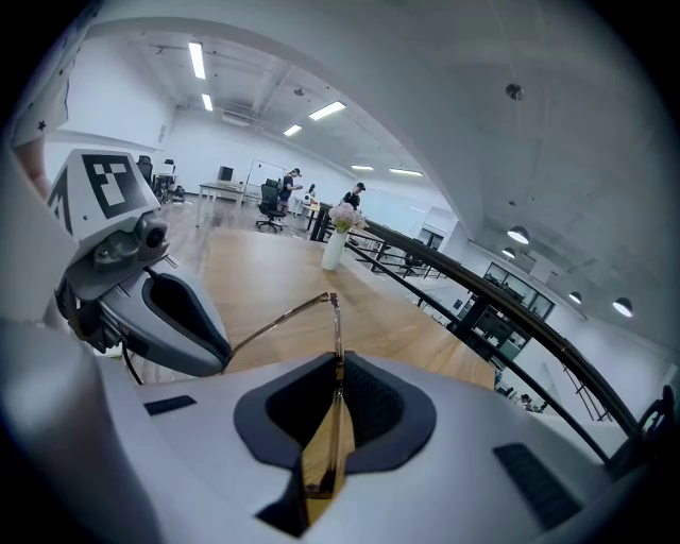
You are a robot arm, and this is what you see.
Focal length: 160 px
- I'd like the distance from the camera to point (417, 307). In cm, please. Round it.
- 69 centimetres from the camera.
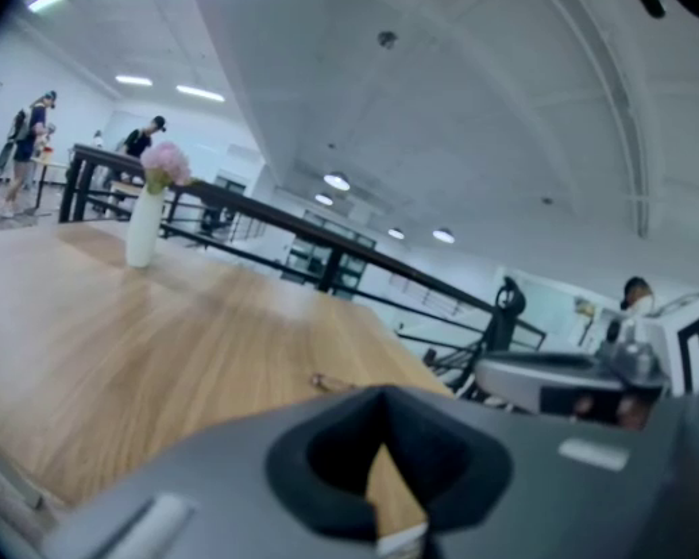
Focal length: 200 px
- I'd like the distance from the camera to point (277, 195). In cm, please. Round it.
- 651 centimetres from the camera.
